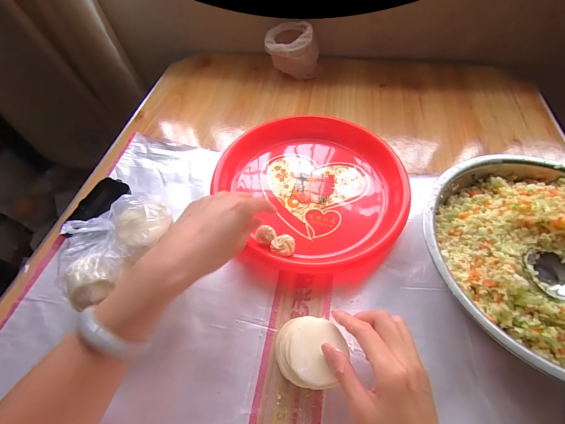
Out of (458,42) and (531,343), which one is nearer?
(531,343)

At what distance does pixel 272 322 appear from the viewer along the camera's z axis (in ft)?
1.092

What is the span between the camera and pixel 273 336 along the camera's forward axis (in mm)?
324

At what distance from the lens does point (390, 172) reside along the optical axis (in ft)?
1.394

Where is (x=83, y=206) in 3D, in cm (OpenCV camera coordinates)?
(-31.0, -0.9, 41.5)

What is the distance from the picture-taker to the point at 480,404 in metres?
0.276

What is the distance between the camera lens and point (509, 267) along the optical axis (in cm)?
27.8

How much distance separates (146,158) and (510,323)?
578 mm

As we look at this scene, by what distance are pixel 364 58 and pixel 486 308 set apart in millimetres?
618

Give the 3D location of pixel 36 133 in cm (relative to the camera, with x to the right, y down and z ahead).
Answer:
(-78.3, -25.0, 84.4)

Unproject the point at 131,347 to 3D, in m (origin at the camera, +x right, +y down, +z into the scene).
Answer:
(-0.134, 0.120, 0.235)

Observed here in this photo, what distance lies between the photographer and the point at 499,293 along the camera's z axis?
10.85 inches

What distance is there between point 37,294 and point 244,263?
0.916ft

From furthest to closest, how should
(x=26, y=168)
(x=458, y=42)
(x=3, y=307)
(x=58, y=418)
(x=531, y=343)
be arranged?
(x=26, y=168) → (x=458, y=42) → (x=3, y=307) → (x=531, y=343) → (x=58, y=418)

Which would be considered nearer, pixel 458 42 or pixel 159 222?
pixel 159 222

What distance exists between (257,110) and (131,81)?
40.3 cm

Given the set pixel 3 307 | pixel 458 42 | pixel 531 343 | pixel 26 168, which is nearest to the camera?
pixel 531 343

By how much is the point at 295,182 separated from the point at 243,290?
7.71 inches

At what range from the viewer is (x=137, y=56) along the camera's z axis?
2.483 ft

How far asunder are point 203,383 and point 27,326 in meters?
0.241

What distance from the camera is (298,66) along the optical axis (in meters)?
0.590

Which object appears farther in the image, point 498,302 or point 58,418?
point 498,302

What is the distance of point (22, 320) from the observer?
33.6 cm
